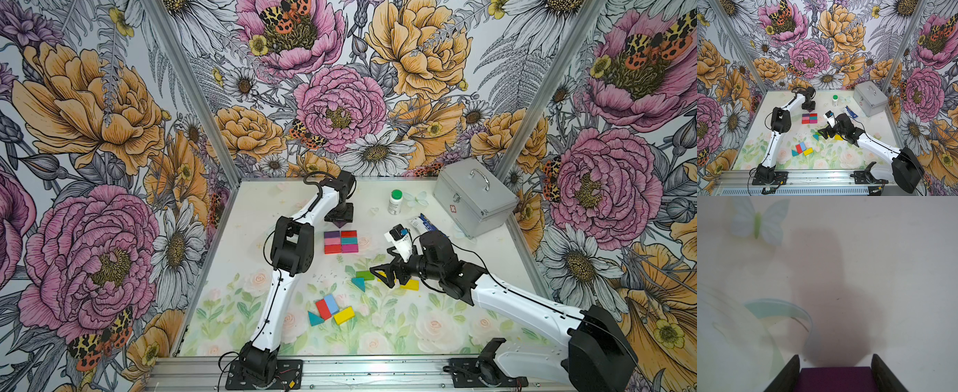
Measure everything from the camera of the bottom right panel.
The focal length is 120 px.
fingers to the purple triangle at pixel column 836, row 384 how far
1.4 cm
